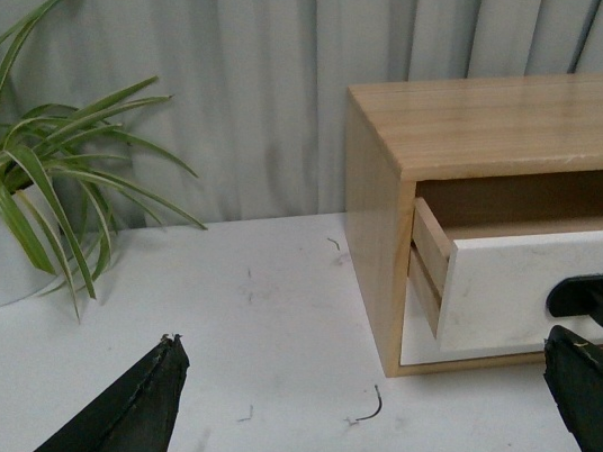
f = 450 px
the drawer at (513, 288) depth (centimeters) = 25.7
pixel (488, 430) depth (centimeters) = 36.1
pixel (275, 330) depth (centimeters) = 47.6
pixel (329, 53) depth (centimeters) = 54.9
pixel (113, 116) depth (centimeters) = 57.1
pixel (555, 350) depth (centimeters) = 9.5
